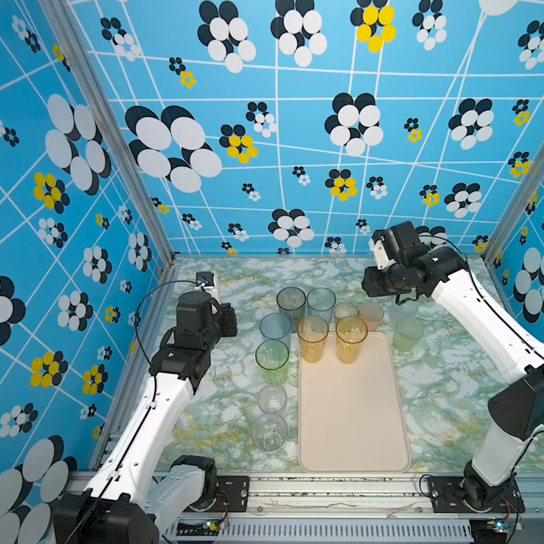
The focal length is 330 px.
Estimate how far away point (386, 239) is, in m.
0.644
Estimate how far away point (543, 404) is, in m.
0.454
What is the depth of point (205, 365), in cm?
58.4
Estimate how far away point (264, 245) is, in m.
1.250
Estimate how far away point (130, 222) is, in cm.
102.5
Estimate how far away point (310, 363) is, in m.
0.954
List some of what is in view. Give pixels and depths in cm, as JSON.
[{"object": "small clear glass", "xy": [272, 398], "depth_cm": 89.0}, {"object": "large clear glass", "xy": [269, 431], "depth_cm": 83.8}, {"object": "green clear glass", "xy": [272, 361], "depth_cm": 83.6}, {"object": "beige plastic tray", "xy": [350, 416], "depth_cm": 85.7}, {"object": "green frosted glass", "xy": [405, 342], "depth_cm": 97.7}]
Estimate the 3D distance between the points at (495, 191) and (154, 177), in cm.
106.5
